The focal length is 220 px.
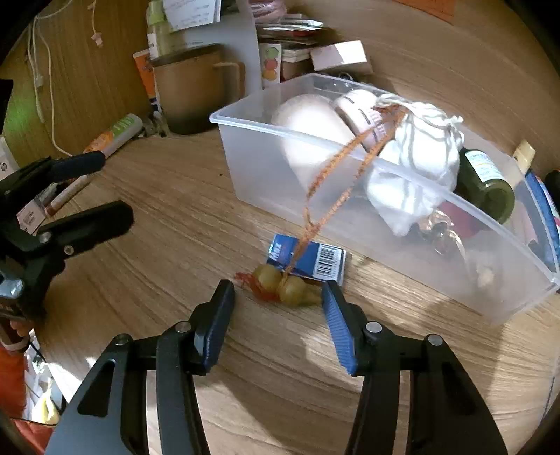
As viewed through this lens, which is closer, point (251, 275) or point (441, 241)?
point (441, 241)

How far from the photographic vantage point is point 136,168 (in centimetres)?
21.1

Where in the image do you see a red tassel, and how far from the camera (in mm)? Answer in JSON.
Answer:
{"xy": [267, 293], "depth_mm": 119}

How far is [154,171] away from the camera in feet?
0.668

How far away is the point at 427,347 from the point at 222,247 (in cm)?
13.3

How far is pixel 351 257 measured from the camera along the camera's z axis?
140 millimetres

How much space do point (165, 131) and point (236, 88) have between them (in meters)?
0.121

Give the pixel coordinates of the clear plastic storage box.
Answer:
(350, 224)

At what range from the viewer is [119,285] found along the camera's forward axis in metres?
0.125

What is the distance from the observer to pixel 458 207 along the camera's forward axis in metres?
0.071

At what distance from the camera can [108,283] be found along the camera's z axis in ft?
0.411

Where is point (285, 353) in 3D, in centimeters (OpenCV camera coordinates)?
(0.5, 6.5, 10.5)

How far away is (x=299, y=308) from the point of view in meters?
0.120

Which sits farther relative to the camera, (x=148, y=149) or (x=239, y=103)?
(x=148, y=149)

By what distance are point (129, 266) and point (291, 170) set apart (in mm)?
135

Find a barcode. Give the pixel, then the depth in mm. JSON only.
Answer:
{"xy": [328, 263], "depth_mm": 130}

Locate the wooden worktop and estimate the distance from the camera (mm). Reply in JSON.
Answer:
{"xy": [280, 385], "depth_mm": 93}

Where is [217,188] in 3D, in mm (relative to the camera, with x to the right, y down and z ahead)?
(-52, -39, 183)

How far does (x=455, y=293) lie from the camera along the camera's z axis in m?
0.109

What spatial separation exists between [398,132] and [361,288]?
0.106 metres

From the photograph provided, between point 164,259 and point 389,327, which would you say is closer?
point 389,327
